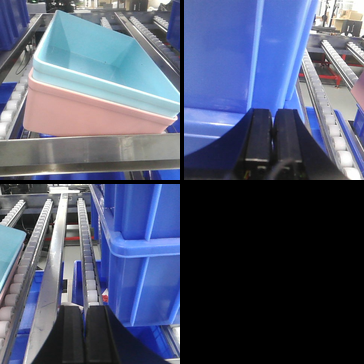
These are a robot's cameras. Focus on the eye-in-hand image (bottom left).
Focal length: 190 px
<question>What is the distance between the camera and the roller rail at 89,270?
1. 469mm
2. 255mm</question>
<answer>1</answer>
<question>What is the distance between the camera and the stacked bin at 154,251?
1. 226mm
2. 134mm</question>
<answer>1</answer>
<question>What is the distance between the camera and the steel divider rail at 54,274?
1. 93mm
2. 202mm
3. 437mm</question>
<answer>3</answer>
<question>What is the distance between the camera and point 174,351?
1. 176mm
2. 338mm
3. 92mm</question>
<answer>2</answer>
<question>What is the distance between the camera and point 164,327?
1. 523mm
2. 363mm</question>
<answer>2</answer>
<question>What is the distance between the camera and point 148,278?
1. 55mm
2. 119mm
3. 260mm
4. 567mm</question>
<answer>3</answer>
